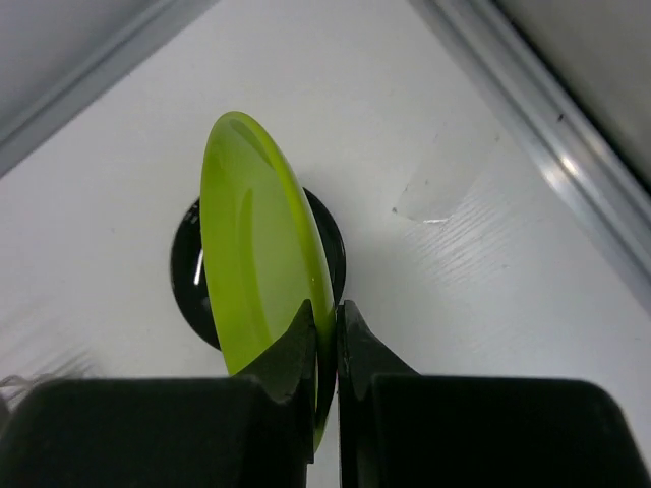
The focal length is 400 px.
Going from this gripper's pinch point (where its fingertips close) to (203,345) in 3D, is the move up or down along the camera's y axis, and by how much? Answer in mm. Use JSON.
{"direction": "down", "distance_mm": 62}

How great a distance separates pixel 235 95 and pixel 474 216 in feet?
0.742

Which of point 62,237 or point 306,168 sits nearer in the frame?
point 306,168

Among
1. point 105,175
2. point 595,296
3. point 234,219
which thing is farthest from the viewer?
point 105,175

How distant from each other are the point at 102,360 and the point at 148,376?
49 mm

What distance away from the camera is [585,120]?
0.992 ft

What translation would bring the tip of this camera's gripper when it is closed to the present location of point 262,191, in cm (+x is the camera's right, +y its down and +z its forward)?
(-3.0, -4.9, 4.0)

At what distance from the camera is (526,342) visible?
296 millimetres

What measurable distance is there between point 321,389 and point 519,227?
0.816 feet

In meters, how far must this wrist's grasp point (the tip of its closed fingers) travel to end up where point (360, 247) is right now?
0.177

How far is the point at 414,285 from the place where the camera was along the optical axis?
0.313 m

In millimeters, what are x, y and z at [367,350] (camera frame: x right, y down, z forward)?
(9, 25, 96)

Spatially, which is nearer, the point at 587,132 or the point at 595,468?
the point at 595,468

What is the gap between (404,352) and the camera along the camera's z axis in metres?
0.313

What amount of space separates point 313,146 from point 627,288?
260mm

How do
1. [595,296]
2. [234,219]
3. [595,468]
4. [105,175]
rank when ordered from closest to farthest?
[595,468], [234,219], [595,296], [105,175]

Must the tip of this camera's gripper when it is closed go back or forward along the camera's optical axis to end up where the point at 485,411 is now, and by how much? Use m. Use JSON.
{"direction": "back", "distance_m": 0.117}

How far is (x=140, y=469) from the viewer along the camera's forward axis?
29 mm

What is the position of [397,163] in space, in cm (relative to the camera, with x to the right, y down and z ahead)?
(5.3, -6.7, 32.0)

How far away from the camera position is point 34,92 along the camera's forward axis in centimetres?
38.9

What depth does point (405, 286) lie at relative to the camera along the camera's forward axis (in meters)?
0.315

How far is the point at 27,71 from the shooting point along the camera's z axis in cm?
37.2

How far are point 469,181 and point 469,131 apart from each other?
0.039 metres

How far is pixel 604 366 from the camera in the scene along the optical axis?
0.938 feet

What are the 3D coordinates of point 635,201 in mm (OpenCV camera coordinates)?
(226, -33, 293)

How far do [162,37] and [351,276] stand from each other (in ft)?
0.925

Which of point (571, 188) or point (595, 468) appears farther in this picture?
point (571, 188)
